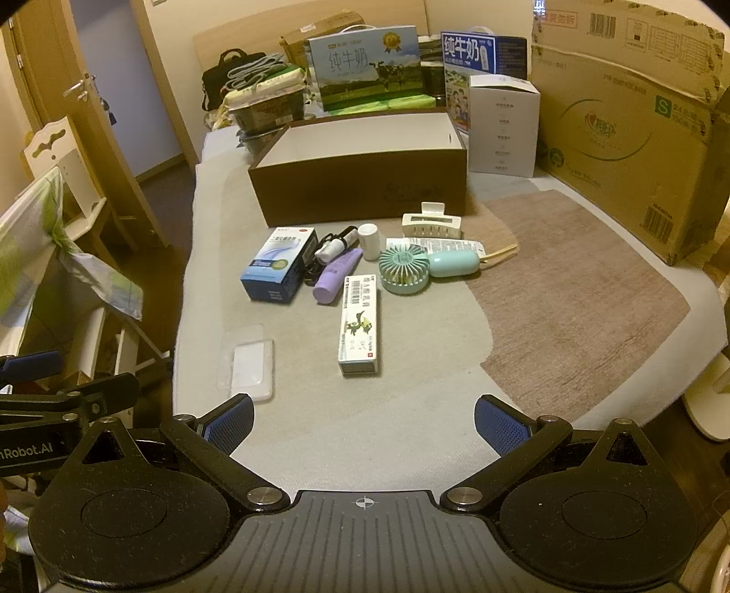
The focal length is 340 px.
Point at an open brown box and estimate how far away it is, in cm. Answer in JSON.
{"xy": [365, 187], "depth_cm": 49.9}
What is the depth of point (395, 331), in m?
0.39
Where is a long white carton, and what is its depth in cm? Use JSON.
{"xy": [359, 325], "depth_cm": 36.8}
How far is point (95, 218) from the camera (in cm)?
110.6
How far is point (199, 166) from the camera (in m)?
0.87
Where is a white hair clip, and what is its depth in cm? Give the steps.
Location: (431, 223)
Edge pixels: (402, 219), (461, 221)
Apparent size = sqrt((461 - 402)^2 + (221 - 219)^2) = 59 px
Real size ≈ 8.7 cm
Distance = focal length * real size / apparent size = 340 * 8.7 / 59 = 50.1 cm
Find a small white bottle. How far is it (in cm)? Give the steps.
Location: (369, 241)
Edge pixels: (367, 223), (374, 260)
Apparent size = sqrt((374 - 367)^2 + (260 - 223)^2) = 38 px
Real size ≈ 5.3 cm
Distance = focal length * real size / apparent size = 340 * 5.3 / 38 = 47.4 cm
